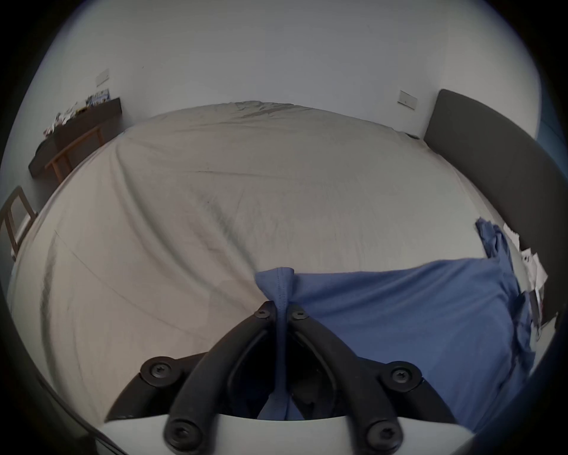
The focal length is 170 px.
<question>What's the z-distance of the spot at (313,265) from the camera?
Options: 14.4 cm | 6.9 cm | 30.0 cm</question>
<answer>14.4 cm</answer>
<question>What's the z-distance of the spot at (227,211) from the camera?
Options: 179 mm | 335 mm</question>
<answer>179 mm</answer>
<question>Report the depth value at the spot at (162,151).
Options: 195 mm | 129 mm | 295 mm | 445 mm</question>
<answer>295 mm</answer>
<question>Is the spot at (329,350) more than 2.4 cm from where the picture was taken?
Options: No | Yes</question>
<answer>Yes</answer>
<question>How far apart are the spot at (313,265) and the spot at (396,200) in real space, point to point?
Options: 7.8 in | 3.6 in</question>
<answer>7.8 in</answer>
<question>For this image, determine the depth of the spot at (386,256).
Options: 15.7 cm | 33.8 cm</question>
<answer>15.7 cm</answer>
